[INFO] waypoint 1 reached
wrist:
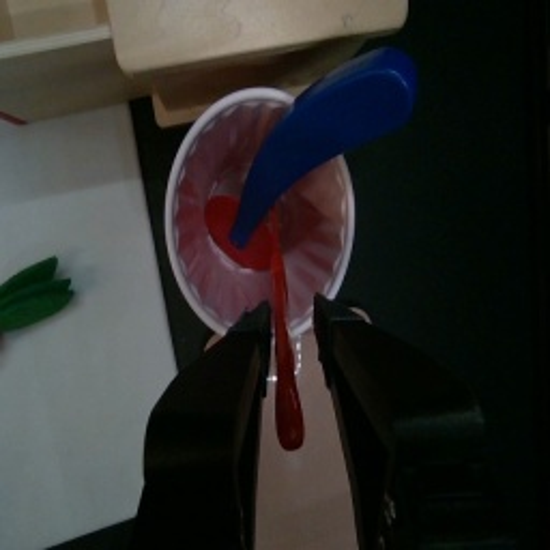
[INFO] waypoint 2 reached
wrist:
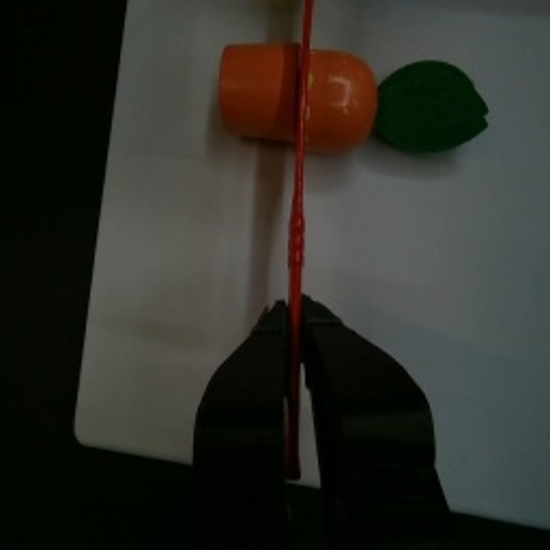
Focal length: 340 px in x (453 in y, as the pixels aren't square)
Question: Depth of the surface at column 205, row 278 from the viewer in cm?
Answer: 17.6

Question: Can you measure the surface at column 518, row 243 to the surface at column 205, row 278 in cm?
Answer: 16.3

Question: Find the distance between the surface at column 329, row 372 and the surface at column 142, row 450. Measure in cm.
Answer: 12.3

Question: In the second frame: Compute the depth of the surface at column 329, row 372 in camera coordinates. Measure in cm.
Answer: 8.5

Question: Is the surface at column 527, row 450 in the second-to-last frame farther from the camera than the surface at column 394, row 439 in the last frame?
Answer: yes

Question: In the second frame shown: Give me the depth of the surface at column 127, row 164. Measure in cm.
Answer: 18.7

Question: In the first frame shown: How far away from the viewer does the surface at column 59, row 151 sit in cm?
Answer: 23.9

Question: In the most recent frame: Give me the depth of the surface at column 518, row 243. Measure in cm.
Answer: 17.3

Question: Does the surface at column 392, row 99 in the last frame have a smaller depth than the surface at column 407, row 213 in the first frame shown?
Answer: yes

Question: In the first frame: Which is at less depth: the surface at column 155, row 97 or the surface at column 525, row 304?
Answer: surface at column 155, row 97

